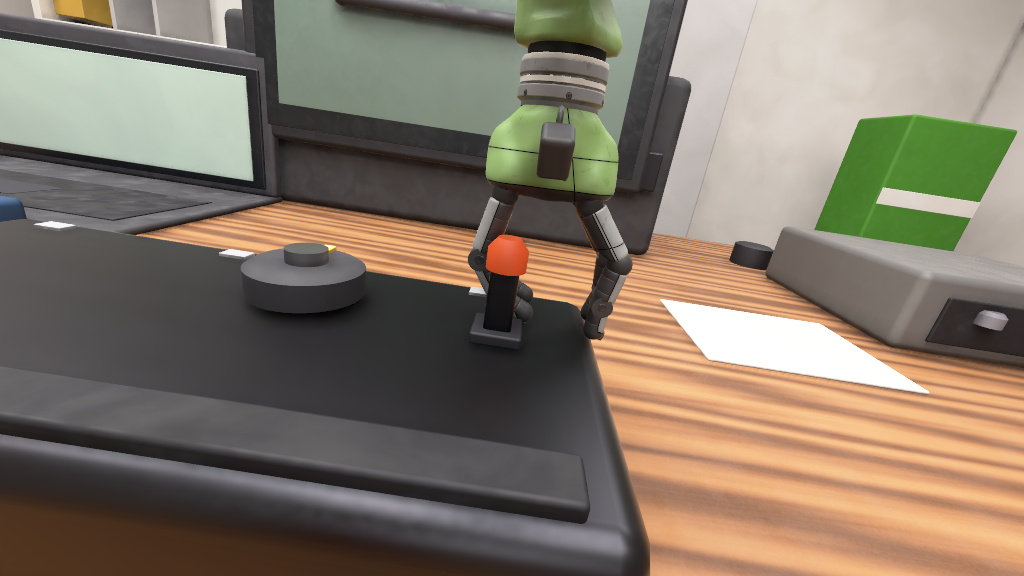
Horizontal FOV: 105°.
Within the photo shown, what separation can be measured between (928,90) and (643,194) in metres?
3.273

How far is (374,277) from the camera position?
37.0 centimetres

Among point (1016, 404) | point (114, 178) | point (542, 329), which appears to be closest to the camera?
point (542, 329)

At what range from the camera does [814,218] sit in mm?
3067

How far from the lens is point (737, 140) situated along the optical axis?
291.1 cm

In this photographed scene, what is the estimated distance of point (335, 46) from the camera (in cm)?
89.2

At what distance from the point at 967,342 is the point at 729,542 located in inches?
28.26

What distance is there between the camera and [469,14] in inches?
32.74

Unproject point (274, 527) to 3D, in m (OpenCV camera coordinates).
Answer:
(-0.088, 0.089, 0.148)

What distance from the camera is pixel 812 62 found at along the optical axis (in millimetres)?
2724

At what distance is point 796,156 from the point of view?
2.927 metres

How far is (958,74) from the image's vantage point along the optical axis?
106.45 inches

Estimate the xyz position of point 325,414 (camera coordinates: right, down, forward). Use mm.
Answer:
(-90, 61, 193)

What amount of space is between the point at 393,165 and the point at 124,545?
3.135 ft

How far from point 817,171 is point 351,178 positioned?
10.971 ft

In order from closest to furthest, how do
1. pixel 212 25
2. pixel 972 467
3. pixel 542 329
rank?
pixel 542 329 → pixel 972 467 → pixel 212 25

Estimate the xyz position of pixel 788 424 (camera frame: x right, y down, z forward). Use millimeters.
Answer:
(292, 144, 422)

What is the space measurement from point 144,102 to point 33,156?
36.3cm

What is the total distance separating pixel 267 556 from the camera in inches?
5.94

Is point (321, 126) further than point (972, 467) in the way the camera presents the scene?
Yes

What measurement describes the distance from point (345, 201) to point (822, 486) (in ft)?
3.495

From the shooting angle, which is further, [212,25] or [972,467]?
[212,25]

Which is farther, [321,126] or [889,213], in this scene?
[889,213]
